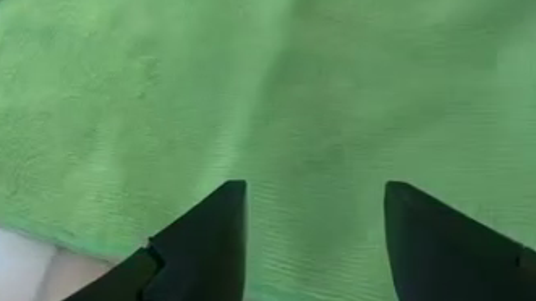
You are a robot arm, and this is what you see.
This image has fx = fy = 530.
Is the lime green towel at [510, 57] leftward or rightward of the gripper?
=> Right.
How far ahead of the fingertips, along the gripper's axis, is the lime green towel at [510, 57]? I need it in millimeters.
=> 73 millimetres.
